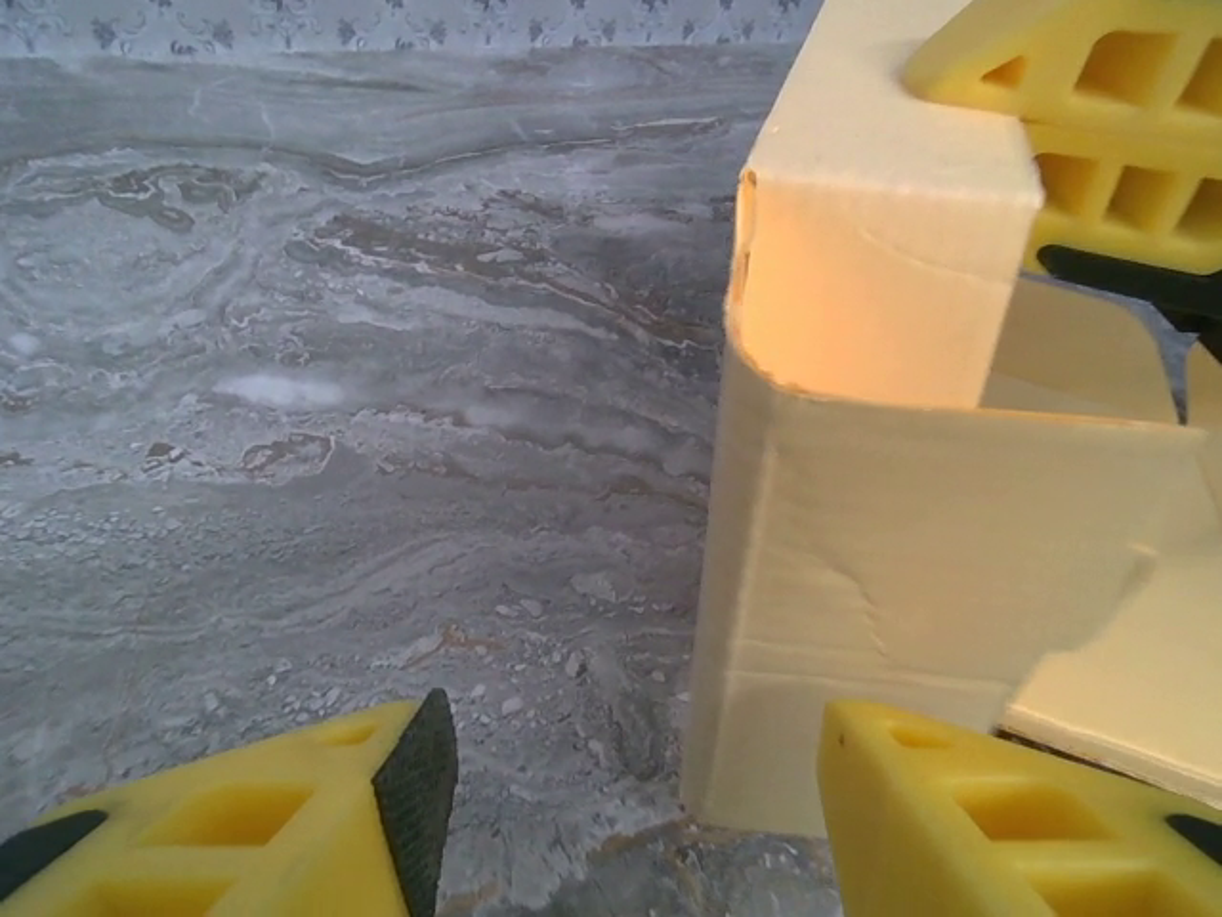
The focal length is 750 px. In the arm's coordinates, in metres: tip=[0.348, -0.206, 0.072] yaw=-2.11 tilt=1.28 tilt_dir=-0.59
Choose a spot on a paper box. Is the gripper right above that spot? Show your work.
Paper box: pixel (965, 488)
Spot straight below the gripper: (582, 890)
Error right in the picture ≈ 0.028 m
Error up in the picture ≈ 0.008 m
Picture right, in the arm's axes = (cos(yaw), sin(yaw)) = (cos(-2.11), sin(-2.11)) = (-0.513, -0.858)
Picture up, in the arm's axes = (-sin(yaw), cos(yaw)) = (0.858, -0.513)
Move = error right × picture right + error up × picture up = 0.028 × (-0.513, -0.858) + 0.008 × (0.858, -0.513) = (-0.007, -0.028) m
Goal = tip + move = (0.348, -0.206) + (-0.007, -0.028) = (0.341, -0.234) m
Length of the move = √((-0.007)² + (-0.028)²) = 0.029 m
Lined up (within 0.02 m)? 0.029 ≥ 0.02, so no
